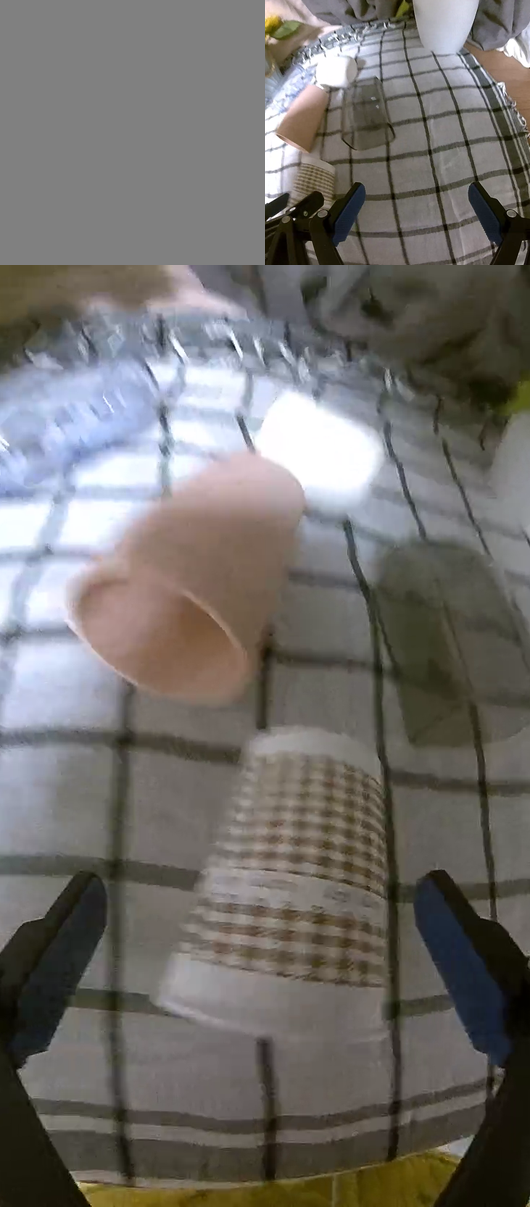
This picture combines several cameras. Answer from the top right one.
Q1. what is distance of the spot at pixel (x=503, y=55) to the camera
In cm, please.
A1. Approx. 28.7cm.

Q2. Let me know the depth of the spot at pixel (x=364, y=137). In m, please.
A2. Approx. 0.223m.

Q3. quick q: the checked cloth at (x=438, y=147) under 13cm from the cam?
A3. No.

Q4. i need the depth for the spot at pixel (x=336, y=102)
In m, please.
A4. Approx. 0.268m.

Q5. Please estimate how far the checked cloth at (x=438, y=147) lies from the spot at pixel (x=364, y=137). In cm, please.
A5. Approx. 11.3cm.

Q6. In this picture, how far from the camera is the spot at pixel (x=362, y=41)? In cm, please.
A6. Approx. 36.6cm.

